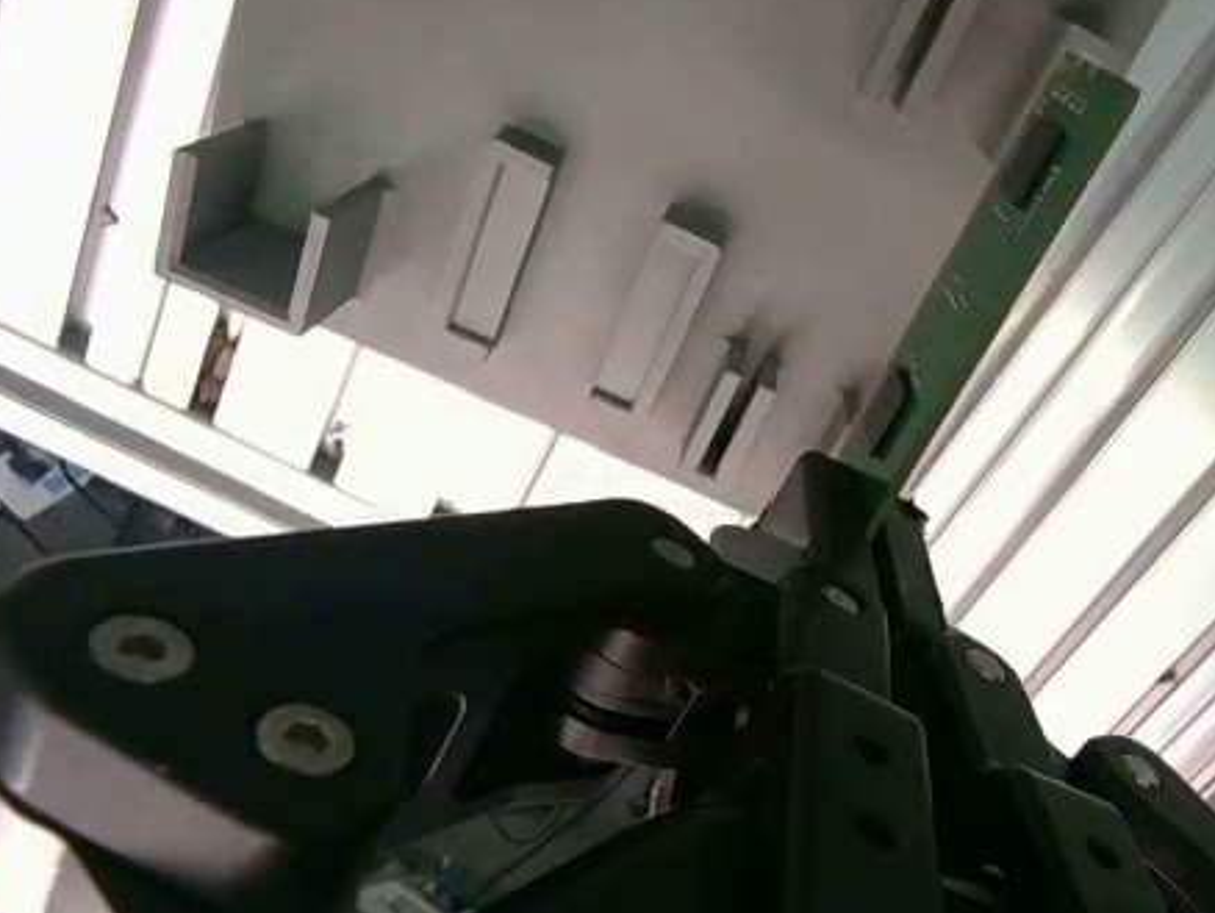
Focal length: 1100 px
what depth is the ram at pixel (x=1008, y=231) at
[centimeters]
It's roughly 15.5 cm from the lens.
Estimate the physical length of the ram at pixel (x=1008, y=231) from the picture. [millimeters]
It's 63 mm long.
